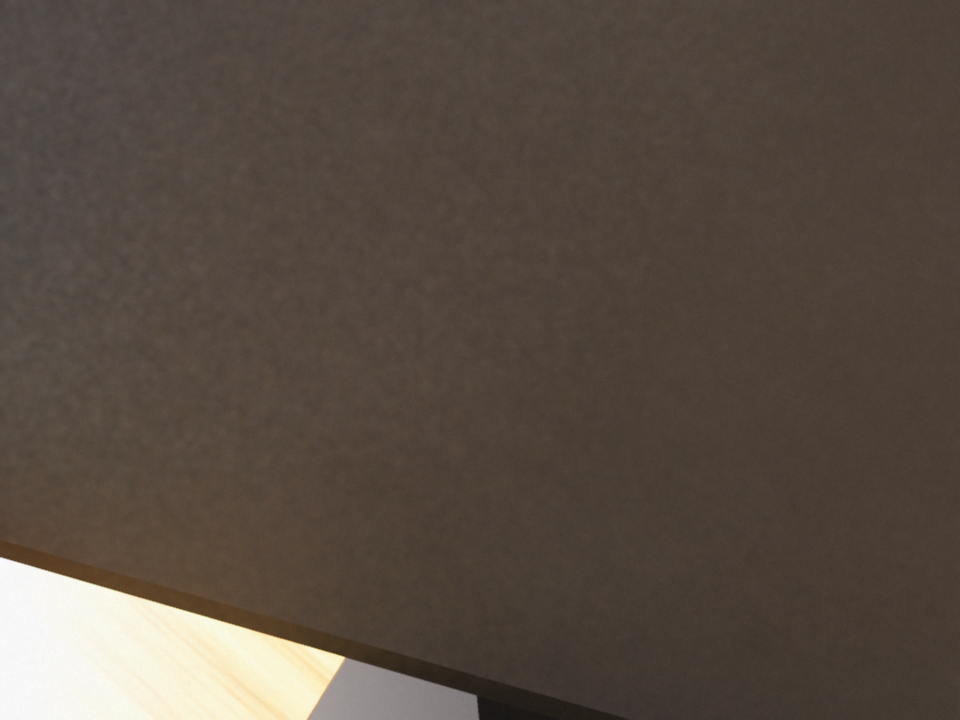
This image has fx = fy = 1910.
How far into the scene is point (780, 561), counting from the camera, in mm? 544
Find the distance between point (556, 465) and the camera. (Unit: mm) 557
Please give distance of point (866, 370) from point (741, 384). (Unit: mm) 36
Depth to point (738, 631), please. (Unit: mm) 569
Please determine how far apart point (738, 631) and point (94, 494) are. (Unit: mm) 230
Tell me which of point (94, 494) and point (750, 106) is more distant from the lens. point (94, 494)
